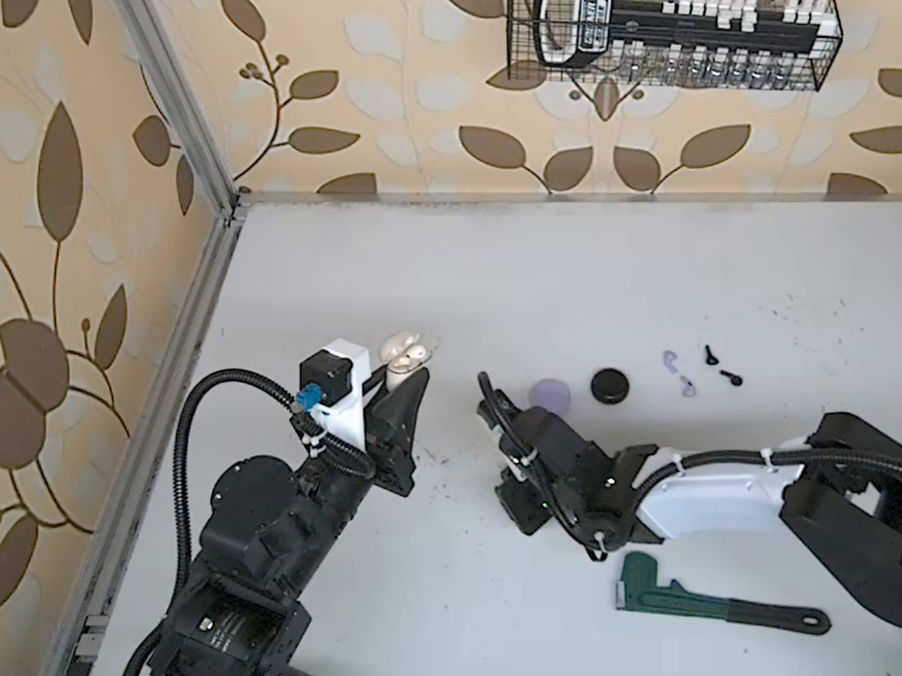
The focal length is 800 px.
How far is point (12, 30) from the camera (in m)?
0.80
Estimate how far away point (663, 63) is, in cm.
88.6
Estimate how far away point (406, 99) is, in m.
1.13
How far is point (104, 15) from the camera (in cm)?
96.9
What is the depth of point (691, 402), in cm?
100.3
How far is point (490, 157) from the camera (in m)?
1.20
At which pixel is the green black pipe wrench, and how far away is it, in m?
(638, 590), 0.841 m
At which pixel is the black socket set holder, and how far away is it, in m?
(580, 18), 0.851 m
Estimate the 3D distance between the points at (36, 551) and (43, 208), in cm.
36.0
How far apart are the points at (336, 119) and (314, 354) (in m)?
0.64
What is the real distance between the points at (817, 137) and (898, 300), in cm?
26.4
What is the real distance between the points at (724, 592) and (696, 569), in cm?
3.7
